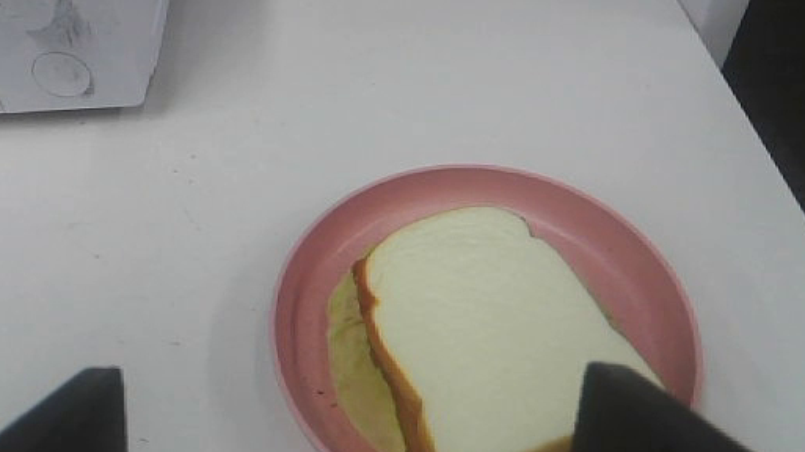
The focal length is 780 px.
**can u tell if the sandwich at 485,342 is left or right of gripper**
My answer: right.

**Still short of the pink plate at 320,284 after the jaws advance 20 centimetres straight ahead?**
Yes.

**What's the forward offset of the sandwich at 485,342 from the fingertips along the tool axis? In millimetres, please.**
206 millimetres.

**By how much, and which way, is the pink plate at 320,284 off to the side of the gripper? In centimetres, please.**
1.0 centimetres left, approximately.

